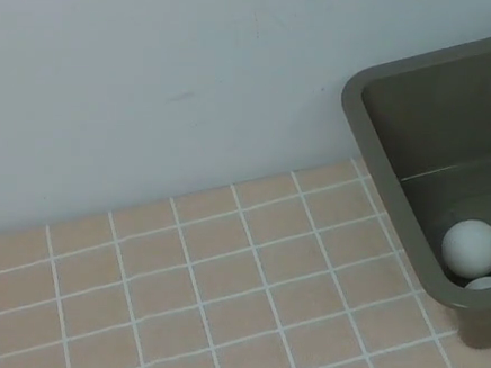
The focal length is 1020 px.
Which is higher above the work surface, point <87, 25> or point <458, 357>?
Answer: It's point <87, 25>.
